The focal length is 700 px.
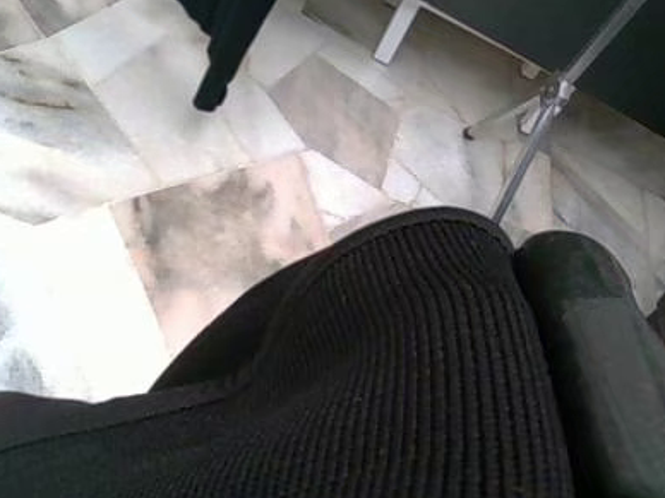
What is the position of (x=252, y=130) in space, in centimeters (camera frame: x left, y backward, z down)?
(14.2, -128.8, -21.3)

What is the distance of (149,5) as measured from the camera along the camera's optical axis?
1.37 meters

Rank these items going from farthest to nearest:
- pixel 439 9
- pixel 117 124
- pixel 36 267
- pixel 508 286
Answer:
pixel 439 9 → pixel 117 124 → pixel 36 267 → pixel 508 286

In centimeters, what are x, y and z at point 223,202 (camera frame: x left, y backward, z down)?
(17.7, -116.5, -7.5)

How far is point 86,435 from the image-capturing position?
0.10 metres

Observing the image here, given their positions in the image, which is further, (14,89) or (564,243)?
(14,89)

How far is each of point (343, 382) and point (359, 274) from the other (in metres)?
0.02

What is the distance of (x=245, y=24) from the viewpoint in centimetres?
103.3

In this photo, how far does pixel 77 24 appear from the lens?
1.27 metres

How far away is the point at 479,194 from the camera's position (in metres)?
1.44

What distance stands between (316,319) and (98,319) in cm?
93.7

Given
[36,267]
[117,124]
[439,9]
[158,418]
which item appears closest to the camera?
[158,418]

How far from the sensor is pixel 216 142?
1235 millimetres

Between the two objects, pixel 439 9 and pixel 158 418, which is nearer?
pixel 158 418

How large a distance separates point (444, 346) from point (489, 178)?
57.67 inches

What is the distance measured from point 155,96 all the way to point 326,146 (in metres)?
0.32

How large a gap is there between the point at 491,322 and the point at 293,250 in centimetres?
109.7

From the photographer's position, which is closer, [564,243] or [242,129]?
[564,243]

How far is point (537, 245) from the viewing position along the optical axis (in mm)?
87

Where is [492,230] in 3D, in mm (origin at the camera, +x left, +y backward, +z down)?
(-21, -92, -3)

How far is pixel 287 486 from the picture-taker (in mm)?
67

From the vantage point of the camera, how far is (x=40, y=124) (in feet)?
3.66
